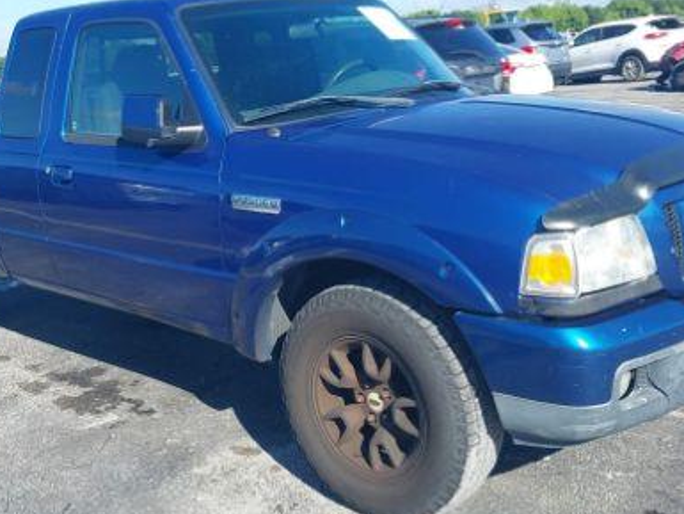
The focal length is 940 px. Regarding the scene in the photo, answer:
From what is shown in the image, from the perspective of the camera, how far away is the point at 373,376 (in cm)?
322

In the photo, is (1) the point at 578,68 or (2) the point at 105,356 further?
(1) the point at 578,68

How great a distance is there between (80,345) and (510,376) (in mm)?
3363

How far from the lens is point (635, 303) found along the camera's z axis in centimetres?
289

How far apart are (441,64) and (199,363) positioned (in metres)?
2.02

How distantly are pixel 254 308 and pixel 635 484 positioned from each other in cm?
154

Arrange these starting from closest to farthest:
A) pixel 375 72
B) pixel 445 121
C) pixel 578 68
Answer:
pixel 445 121
pixel 375 72
pixel 578 68

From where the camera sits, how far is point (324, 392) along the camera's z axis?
340cm

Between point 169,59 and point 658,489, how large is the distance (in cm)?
252

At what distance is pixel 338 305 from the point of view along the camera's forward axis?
319cm

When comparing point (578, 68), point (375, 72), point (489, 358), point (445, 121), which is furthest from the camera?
point (578, 68)

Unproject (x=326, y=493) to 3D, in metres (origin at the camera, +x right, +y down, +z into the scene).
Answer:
(-0.06, 0.89, 3.57)

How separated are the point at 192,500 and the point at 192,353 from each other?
174 cm

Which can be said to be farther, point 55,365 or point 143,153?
point 55,365

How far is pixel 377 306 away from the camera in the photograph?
3.08 metres

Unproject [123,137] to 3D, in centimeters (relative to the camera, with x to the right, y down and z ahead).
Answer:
(-91, -50, 387)

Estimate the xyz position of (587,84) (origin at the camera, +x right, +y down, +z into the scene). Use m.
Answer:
(6.27, -4.42, 24.38)

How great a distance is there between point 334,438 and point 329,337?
40 cm

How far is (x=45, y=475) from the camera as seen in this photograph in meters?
3.85

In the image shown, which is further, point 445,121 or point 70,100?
point 70,100

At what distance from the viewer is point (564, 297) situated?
277cm

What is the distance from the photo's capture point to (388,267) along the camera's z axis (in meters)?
3.02

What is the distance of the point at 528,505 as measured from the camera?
11.2ft
